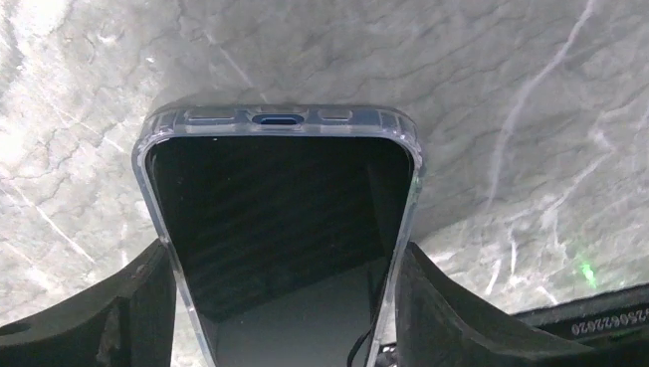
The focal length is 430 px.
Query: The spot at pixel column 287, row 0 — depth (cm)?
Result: 8.9 centimetres
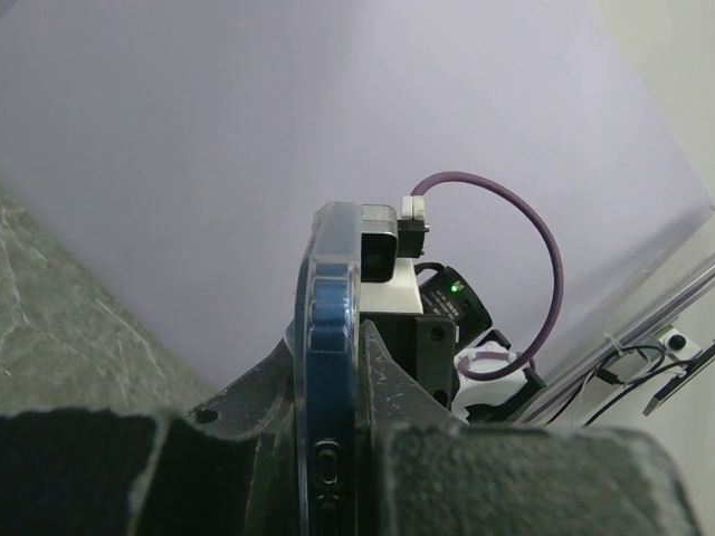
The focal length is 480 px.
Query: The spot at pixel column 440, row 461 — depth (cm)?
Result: 3.2 centimetres
